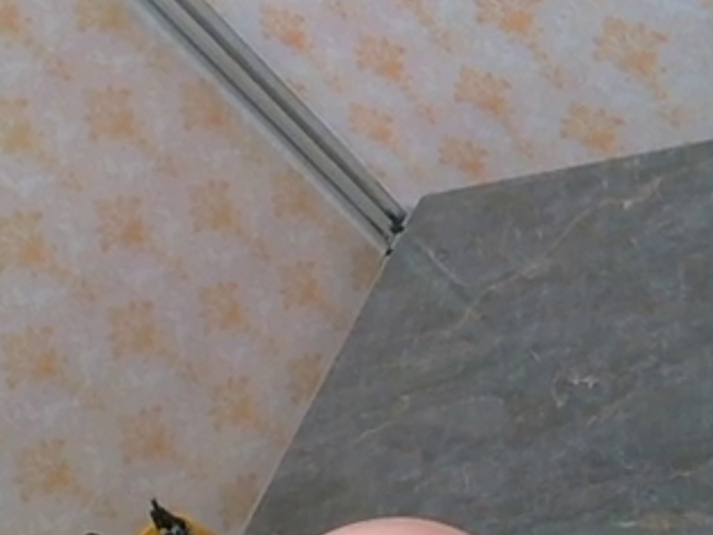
Depth estimate for the spot at (705,280), please. Measure in centimeters. Answer in a sentence.
=> I'd estimate 59 cm.
How far off is the spot at (705,280) from the spot at (286,58)? Measure in centimeters. Answer in a sentence.
=> I get 44 cm.
closer one? the spot at (453,478) / the spot at (519,174)
Answer in a sentence.
=> The spot at (453,478) is closest.
Taking the spot at (37,396) as the closer one, how much farther is the spot at (355,248)? Measure in centimeters. Answer in a sentence.
=> The gap is 23 cm.
is the spot at (686,385) nearer to camera compared to the spot at (286,58)
=> yep
